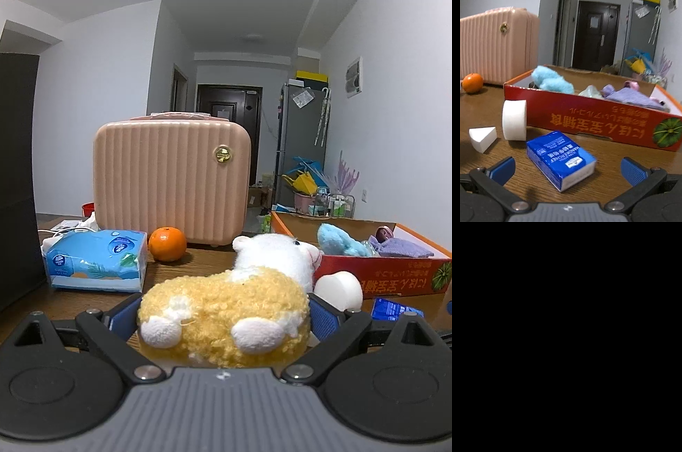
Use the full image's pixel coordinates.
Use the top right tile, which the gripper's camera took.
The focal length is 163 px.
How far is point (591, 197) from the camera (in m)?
0.162
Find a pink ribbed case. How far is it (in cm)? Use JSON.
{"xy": [494, 47], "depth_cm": 38.9}
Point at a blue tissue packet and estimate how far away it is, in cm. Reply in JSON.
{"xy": [561, 158], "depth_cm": 17.7}
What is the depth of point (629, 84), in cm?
35.6
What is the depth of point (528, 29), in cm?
40.0
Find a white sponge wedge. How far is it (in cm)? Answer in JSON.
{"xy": [482, 137], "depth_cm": 20.3}
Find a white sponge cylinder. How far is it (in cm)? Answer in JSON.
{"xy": [514, 120], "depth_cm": 20.2}
